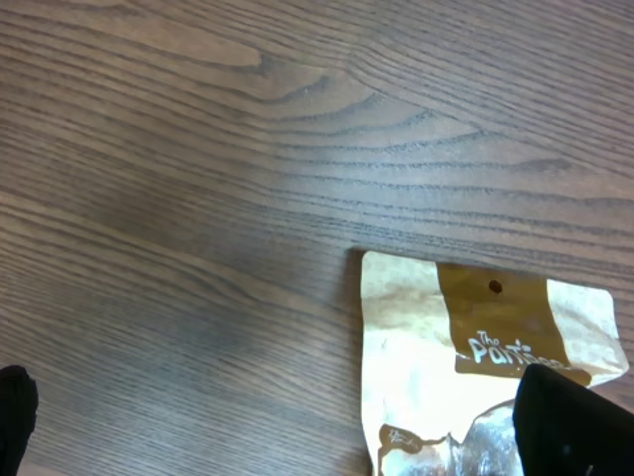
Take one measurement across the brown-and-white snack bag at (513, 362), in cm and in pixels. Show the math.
True size ≈ 15.2 cm
Endpoints: (361, 364), (626, 361)
Size in the image = √((626 − 361)² + (364 − 361)²) = 265 px
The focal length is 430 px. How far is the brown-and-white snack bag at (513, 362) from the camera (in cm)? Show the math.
Depth = focal length × true size ÷ size in the image = 430 × 15.2 ÷ 265 = 24.7 cm
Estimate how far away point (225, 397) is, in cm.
26.7
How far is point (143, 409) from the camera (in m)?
0.268
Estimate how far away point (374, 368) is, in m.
0.251
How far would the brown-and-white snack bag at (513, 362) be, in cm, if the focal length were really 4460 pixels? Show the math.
Depth = focal length × true size ÷ size in the image = 4460 × 15.2 ÷ 265 = 255.8 cm
